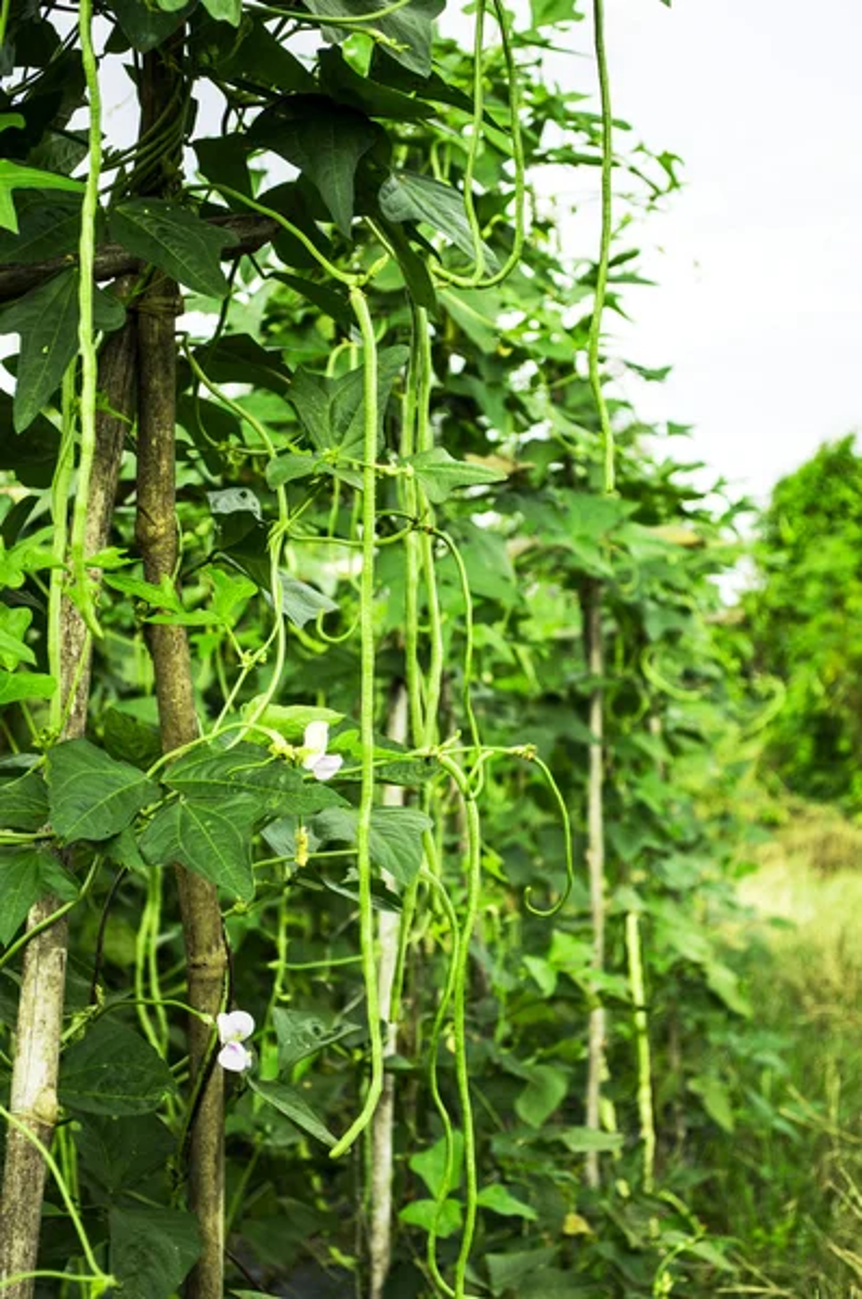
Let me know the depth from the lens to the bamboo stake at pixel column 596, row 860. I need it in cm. It's about 239 cm away.
